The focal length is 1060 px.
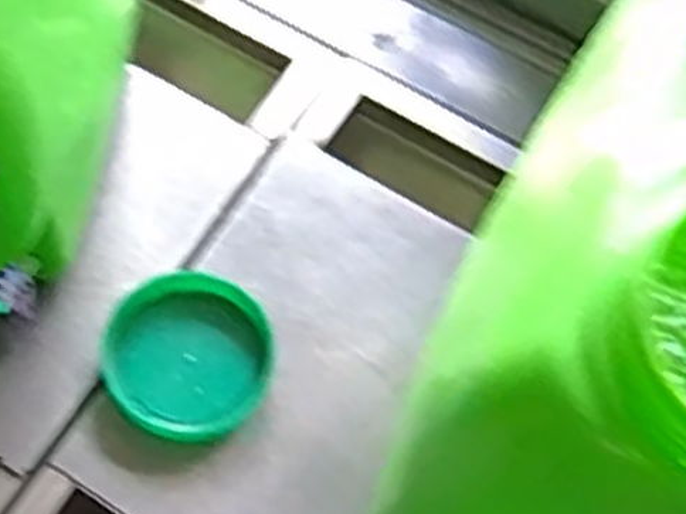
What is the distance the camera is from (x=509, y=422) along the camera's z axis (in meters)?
0.428

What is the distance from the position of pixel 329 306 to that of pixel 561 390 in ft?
1.404

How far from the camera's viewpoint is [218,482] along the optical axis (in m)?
0.756

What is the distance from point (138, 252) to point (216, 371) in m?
0.119

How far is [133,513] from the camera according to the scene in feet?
2.415

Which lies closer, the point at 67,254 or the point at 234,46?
the point at 67,254

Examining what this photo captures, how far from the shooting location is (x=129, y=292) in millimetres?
795

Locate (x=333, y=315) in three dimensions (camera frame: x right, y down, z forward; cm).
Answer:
(-0.9, 4.4, 80.2)

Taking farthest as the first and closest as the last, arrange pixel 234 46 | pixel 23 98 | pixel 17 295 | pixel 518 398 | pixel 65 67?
pixel 234 46 > pixel 17 295 > pixel 65 67 > pixel 23 98 > pixel 518 398

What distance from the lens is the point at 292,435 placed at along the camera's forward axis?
2.526 feet

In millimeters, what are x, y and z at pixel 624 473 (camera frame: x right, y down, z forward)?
(100, 79, 397)

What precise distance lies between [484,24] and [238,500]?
490 mm

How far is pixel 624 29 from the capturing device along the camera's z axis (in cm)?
54.1

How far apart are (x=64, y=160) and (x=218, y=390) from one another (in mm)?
208

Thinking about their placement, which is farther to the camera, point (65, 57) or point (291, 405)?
point (291, 405)

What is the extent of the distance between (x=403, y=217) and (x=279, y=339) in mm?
169

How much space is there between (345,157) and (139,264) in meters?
0.198

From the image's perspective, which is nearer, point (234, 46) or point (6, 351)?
point (6, 351)

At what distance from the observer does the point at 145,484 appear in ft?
2.448

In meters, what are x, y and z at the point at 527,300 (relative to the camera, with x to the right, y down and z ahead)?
(0.071, 0.018, 0.433)

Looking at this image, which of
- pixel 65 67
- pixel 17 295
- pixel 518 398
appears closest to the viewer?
pixel 518 398

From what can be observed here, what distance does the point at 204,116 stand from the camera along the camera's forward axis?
87.7cm

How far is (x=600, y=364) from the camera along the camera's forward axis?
37.6cm
